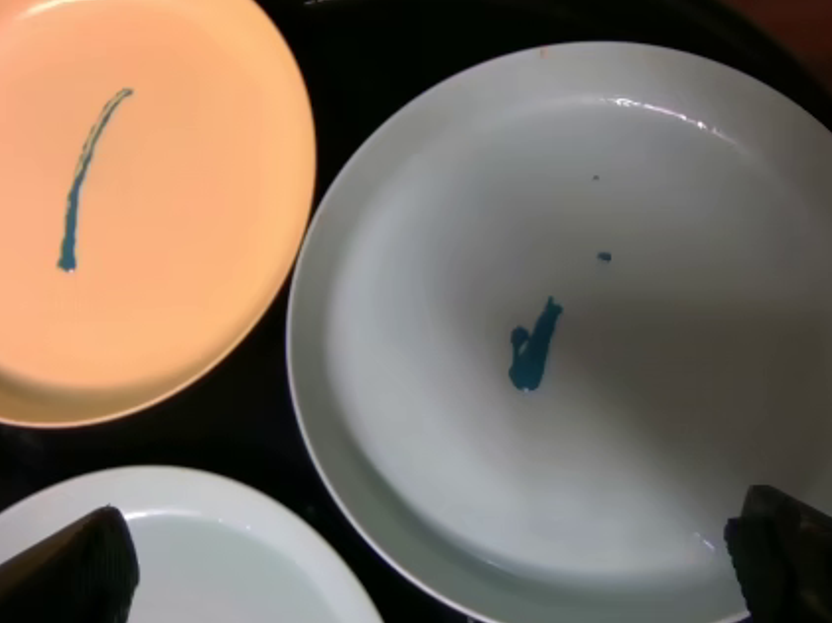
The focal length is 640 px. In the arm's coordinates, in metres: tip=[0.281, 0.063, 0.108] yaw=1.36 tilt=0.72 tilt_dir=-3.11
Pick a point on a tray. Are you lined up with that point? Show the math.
Tray: pixel (393, 24)
Going straight down, the gripper lands at: (489, 521)
Offset right in the picture ≈ -0.033 m
Offset up in the picture ≈ 0.186 m
Picture right, in the arm's axes = (cos(yaw), sin(yaw)) = (cos(1.36), sin(1.36)) = (0.209, 0.978)
Picture up, in the arm's axes = (-sin(yaw), cos(yaw)) = (-0.978, 0.209)
Move = offset right × picture right + offset up × picture up = -0.033 × (0.209, 0.978) + 0.186 × (-0.978, 0.209) = (-0.189, 0.007) m
Target = tip + move = (0.281, 0.063) + (-0.189, 0.007) = (0.092, 0.070) m
Length of the move = √((-0.189)² + 0.007²) = 0.189 m
Lined up (within 0.02 m)? 0.189 ≥ 0.02, so no
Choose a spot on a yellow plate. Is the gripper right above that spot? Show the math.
Yellow plate: pixel (77, 152)
Going straight down, the gripper lands at: (489, 521)
Offset right in the picture ≈ -0.156 m
Offset up in the picture ≈ 0.136 m
Picture right, in the arm's axes = (cos(yaw), sin(yaw)) = (cos(1.36), sin(1.36)) = (0.209, 0.978)
Picture up, in the arm's axes = (-sin(yaw), cos(yaw)) = (-0.978, 0.209)
Move = offset right × picture right + offset up × picture up = -0.156 × (0.209, 0.978) + 0.136 × (-0.978, 0.209) = (-0.166, -0.124) m
Target = tip + move = (0.281, 0.063) + (-0.166, -0.124) = (0.115, -0.061) m
Length of the move = √((-0.166)² + (-0.124)²) = 0.207 m
Lined up (within 0.02 m)? 0.207 ≥ 0.02, so no
